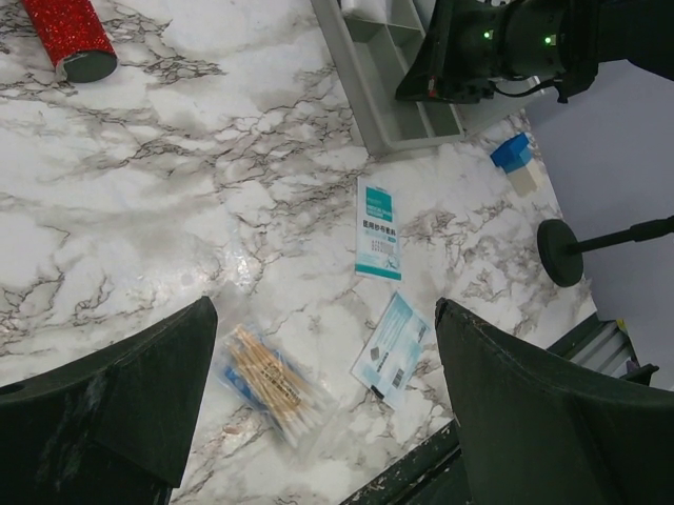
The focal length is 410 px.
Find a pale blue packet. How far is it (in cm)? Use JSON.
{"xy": [384, 367], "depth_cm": 38.5}
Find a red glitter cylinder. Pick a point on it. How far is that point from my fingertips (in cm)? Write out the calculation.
Where the fingertips would meet: at (322, 309), depth ≈ 14.9 cm
Red glitter cylinder: at (68, 26), depth ≈ 25.9 cm
Ahead = object depth − fingertip depth = 25.9 − 14.9 = 11.0 cm
Right of the fingertips ≈ -16.6 cm
Down from the fingertips ≈ -16.5 cm
Straight-line distance = √(ahead² + right² + down²) = √(11.0² + (-16.6)² + (-16.5)²) = 25.9 cm
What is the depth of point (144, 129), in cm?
30.7
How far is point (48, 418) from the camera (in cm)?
6.6
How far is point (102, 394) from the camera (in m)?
0.08
